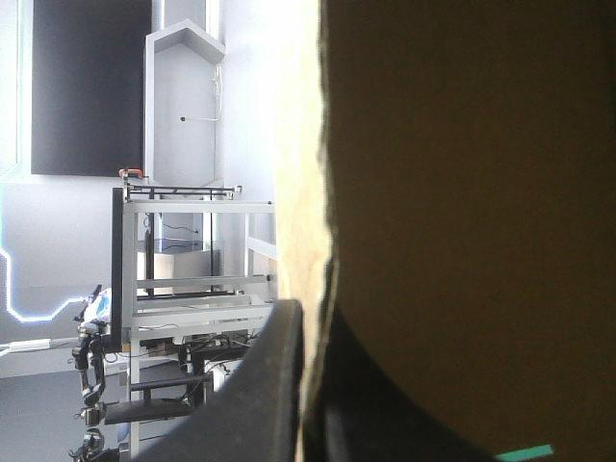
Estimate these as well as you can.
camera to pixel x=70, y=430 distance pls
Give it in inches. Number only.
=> 124.7
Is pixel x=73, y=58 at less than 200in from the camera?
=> yes
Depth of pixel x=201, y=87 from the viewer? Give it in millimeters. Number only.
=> 4342
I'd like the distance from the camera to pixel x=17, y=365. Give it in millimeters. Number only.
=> 3769
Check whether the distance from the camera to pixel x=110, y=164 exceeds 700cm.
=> no
